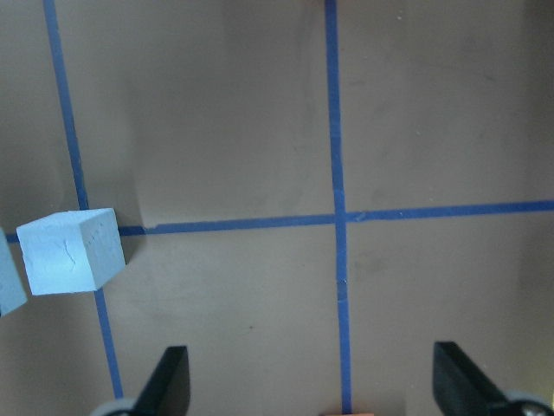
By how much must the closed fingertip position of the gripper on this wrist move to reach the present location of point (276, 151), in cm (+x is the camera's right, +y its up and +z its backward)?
(-1.4, 11.1, -21.9)

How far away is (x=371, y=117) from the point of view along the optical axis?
0.367 m

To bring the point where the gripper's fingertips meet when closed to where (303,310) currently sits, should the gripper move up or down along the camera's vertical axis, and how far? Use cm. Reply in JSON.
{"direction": "down", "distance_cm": 4.8}

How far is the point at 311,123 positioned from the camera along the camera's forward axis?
37.1 cm

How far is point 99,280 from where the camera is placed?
13.91 inches

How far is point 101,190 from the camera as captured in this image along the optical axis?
0.399m

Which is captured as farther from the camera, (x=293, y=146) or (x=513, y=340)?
(x=513, y=340)

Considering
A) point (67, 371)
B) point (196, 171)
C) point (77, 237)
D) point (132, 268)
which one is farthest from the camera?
point (67, 371)

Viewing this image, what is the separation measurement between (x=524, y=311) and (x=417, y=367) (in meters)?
0.119

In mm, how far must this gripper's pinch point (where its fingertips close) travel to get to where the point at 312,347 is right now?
277

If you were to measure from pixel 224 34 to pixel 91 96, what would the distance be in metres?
0.139

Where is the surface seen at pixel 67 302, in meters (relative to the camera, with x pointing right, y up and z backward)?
(-0.225, -0.101, -0.428)

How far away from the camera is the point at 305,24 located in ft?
1.157

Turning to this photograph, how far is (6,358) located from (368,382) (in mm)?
401

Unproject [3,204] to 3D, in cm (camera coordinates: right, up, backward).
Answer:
(-28.1, 0.4, -40.8)

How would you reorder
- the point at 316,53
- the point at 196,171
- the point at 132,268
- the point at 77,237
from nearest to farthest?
1. the point at 77,237
2. the point at 316,53
3. the point at 196,171
4. the point at 132,268

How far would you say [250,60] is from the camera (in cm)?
36.2

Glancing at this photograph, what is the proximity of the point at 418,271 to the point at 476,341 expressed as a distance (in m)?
0.097

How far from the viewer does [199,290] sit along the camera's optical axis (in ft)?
1.363

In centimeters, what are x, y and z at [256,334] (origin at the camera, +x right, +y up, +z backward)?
(-2.3, -13.3, -42.2)

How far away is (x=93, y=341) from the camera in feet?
1.432

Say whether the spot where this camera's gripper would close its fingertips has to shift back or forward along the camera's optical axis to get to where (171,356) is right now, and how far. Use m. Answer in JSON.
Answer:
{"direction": "back", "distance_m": 0.024}

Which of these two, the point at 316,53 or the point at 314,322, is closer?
the point at 316,53

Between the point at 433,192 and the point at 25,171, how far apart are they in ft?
1.305

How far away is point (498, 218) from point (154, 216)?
0.331 m

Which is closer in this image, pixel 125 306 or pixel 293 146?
pixel 293 146

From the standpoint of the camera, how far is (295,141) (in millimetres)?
376
